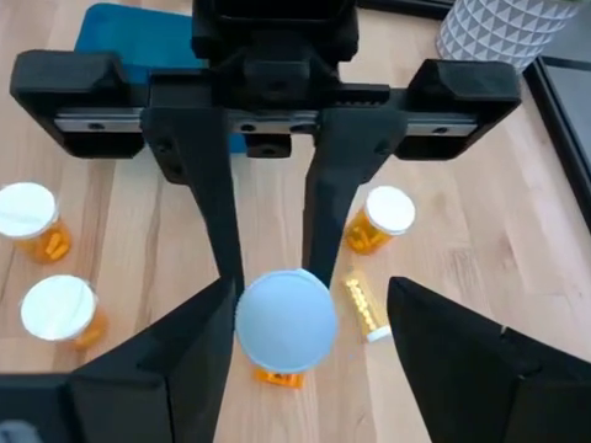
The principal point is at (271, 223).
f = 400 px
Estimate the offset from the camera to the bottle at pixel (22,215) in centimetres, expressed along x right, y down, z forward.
-18.1, -0.6, 28.8
